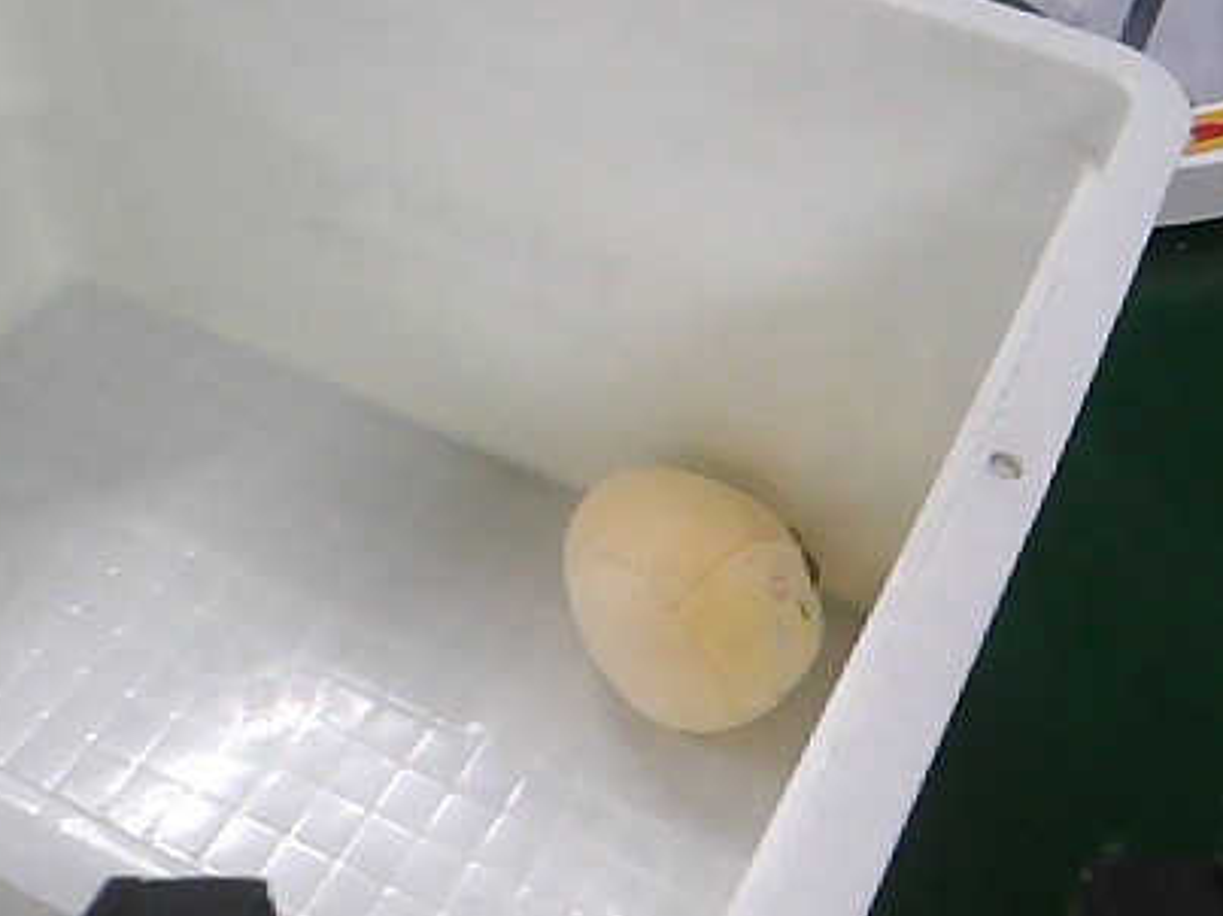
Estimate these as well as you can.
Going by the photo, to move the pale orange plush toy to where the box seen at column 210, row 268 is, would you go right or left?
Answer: left
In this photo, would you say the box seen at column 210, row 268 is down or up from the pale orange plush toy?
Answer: up
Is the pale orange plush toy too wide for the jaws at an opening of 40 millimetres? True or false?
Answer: true
